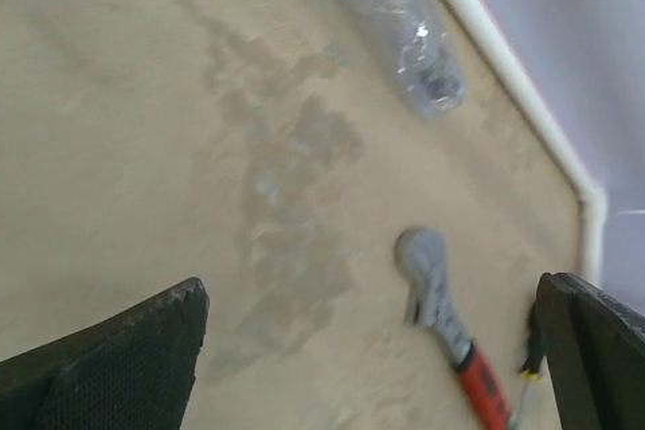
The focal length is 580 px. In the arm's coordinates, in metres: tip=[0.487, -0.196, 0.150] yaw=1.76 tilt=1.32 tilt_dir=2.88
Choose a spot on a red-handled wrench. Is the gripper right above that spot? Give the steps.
Red-handled wrench: pixel (452, 332)
Going straight down, the gripper lands at: (77, 289)
Offset right in the picture ≈ 0.282 m
Offset up in the picture ≈ -0.021 m
Picture right, in the arm's axes = (cos(yaw), sin(yaw)) = (cos(1.76), sin(1.76)) = (-0.188, 0.982)
Picture up, in the arm's axes = (-sin(yaw), cos(yaw)) = (-0.982, -0.188)
Move = offset right · picture right + offset up · picture up = 0.282 · (-0.188, 0.982) + (-0.021) · (-0.982, -0.188) = (-0.032, 0.281) m
New position = tip + move = (0.487, -0.196) + (-0.032, 0.281) = (0.455, 0.085) m
Distance to move = √((-0.032)² + 0.281²) = 0.283 m
Lined up (within 0.02 m)? 0.283 ≥ 0.02, so no
